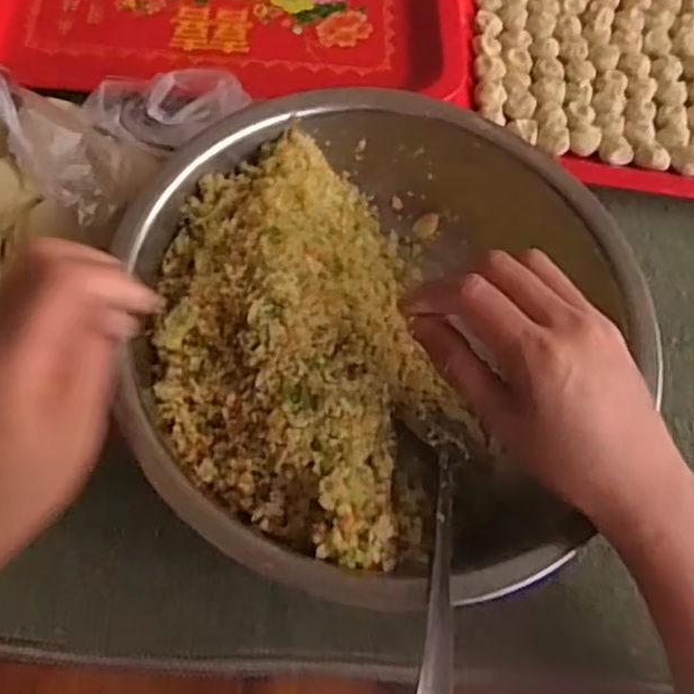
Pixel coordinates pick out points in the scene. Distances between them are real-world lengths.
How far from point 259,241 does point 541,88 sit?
275mm

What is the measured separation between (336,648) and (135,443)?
0.486 ft

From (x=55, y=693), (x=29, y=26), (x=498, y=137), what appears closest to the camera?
(x=55, y=693)

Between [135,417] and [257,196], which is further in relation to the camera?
[257,196]

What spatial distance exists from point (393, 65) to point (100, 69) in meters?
0.216

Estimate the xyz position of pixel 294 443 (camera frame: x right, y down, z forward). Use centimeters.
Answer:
(-2.5, 4.4, 36.2)

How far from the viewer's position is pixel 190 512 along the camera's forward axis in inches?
13.40

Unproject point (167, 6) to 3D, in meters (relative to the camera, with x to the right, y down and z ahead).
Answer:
(-0.139, -0.265, 0.553)

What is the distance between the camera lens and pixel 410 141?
464 mm

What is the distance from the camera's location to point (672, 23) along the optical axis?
59.0cm

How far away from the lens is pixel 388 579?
345mm

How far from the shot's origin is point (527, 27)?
1.882 ft

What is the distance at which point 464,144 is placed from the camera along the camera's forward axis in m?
0.458

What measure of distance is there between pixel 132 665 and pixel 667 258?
0.404 m

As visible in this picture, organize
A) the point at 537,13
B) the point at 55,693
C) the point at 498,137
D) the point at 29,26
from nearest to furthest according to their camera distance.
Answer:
the point at 55,693 → the point at 498,137 → the point at 29,26 → the point at 537,13

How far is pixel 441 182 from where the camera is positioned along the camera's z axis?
0.478 metres

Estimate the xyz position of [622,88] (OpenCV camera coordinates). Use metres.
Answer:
(0.202, -0.192, 0.554)

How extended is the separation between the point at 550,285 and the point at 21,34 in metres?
0.421

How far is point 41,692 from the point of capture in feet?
1.242

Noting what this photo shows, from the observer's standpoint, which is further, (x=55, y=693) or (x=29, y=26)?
(x=29, y=26)

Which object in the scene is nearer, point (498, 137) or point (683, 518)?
point (683, 518)

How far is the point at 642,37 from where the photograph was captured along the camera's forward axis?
58.3cm

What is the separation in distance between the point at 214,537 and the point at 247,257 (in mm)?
139
